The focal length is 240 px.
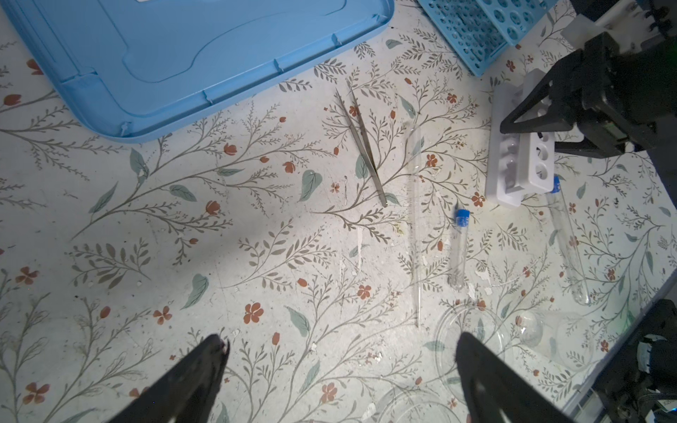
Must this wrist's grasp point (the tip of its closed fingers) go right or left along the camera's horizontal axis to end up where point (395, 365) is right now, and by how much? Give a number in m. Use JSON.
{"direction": "right", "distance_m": 0.056}

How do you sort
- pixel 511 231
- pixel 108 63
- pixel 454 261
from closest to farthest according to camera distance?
pixel 108 63
pixel 454 261
pixel 511 231

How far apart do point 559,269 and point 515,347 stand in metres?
0.12

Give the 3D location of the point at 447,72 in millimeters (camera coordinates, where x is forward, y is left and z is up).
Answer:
(310, -142, 170)

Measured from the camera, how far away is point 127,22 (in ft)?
0.69

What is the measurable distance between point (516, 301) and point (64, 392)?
424mm

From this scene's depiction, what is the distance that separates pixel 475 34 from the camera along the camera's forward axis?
1.050 feet

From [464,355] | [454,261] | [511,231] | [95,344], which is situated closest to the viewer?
[464,355]

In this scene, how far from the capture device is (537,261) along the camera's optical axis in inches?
11.96

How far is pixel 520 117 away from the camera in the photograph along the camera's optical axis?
27.5 cm

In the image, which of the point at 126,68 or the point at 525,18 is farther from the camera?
the point at 525,18

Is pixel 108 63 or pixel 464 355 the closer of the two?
pixel 464 355

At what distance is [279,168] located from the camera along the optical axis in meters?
0.23

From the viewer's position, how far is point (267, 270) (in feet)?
0.71

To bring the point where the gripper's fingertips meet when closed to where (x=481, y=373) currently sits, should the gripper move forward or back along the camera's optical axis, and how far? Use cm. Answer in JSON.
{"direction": "back", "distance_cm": 1.7}

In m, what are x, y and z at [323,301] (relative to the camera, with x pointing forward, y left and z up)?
(0.225, 0.015, -0.079)

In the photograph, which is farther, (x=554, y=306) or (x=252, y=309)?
(x=554, y=306)

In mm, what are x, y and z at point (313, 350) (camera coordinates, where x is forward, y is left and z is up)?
(216, 24, -118)

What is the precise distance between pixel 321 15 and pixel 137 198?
25.3 centimetres

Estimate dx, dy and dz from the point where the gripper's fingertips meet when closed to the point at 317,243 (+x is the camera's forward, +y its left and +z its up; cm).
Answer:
(13.8, 2.0, 2.1)

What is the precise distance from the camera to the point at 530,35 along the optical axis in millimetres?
367

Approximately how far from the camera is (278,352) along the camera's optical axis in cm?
20.8

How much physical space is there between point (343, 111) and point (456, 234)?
18.3cm

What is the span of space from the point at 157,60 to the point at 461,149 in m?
0.33

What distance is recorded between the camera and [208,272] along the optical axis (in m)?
0.20

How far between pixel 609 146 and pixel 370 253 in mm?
252

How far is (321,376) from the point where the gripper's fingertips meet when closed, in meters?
0.15
